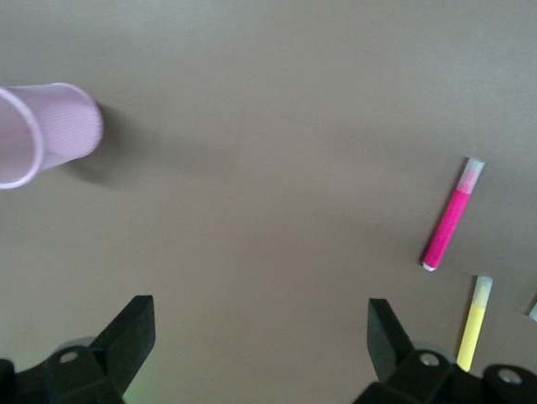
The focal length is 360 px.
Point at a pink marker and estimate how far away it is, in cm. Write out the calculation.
Position in the image: (459, 200)
Edges: (428, 269), (477, 159)
Apparent size = sqrt((477 - 428)**2 + (269 - 159)**2) = 120 px
True size ~ 13.0 cm
Depth = focal length * true size / apparent size = 360 * 13.0 / 120 = 39.0 cm
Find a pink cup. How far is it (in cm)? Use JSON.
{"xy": [39, 127], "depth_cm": 30.1}
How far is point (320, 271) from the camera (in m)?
0.429
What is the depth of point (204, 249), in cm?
43.1
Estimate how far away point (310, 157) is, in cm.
38.7
